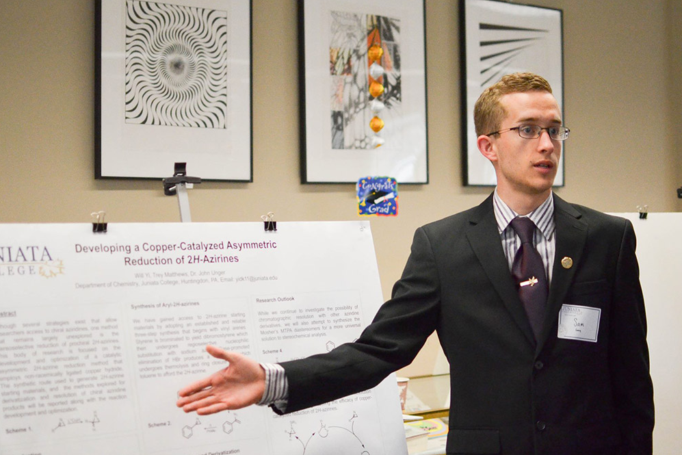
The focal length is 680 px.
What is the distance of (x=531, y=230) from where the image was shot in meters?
1.68

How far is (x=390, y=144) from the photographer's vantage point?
10.0 feet

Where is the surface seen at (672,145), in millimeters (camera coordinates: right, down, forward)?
(1896, -469, 3961)

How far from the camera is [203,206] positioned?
271cm

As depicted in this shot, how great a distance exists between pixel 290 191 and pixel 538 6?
165cm

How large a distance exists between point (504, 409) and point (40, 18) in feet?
6.69

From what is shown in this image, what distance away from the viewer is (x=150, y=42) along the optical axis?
2.57 meters

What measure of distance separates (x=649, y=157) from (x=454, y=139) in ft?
4.40

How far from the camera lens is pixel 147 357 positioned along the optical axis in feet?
5.19

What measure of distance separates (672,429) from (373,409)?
4.27 feet

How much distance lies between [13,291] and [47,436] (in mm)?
321

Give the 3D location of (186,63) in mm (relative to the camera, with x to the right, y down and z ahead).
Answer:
(-595, -631, 2636)

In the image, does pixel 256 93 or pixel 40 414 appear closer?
pixel 40 414

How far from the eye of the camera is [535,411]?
1.55 meters

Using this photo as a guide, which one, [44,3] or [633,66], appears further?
[633,66]

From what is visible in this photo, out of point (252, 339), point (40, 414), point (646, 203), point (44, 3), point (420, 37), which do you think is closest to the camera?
point (40, 414)

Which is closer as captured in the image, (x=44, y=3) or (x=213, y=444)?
(x=213, y=444)

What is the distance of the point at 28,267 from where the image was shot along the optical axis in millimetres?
1517

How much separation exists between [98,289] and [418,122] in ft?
6.24

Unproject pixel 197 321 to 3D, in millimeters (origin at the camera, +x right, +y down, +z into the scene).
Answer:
(-353, 230, 1670)

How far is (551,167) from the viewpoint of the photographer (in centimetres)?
166

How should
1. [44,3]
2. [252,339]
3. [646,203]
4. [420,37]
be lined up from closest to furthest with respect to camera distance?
[252,339] < [44,3] < [420,37] < [646,203]

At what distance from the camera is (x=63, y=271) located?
5.10 feet
